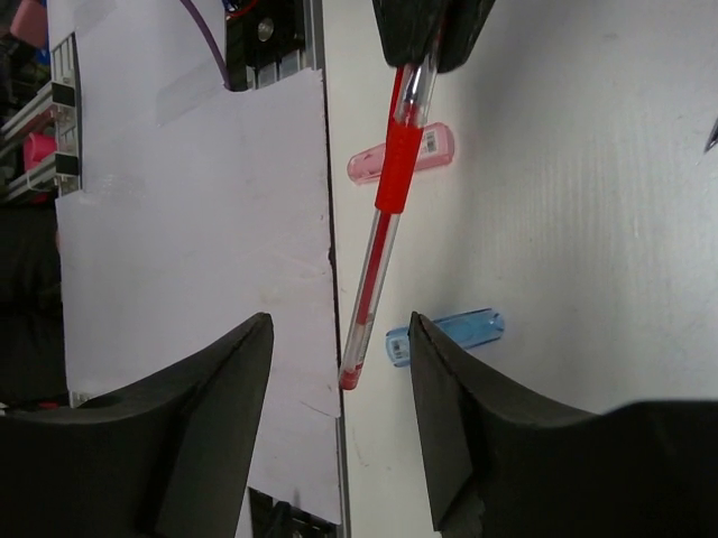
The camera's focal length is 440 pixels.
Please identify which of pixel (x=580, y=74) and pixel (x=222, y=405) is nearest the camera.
pixel (x=222, y=405)
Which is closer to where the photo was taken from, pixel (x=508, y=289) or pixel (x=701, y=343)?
pixel (x=701, y=343)
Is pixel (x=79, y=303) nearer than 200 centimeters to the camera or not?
Yes
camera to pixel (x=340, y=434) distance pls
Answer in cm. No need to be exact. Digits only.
36
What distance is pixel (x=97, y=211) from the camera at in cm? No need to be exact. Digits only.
64
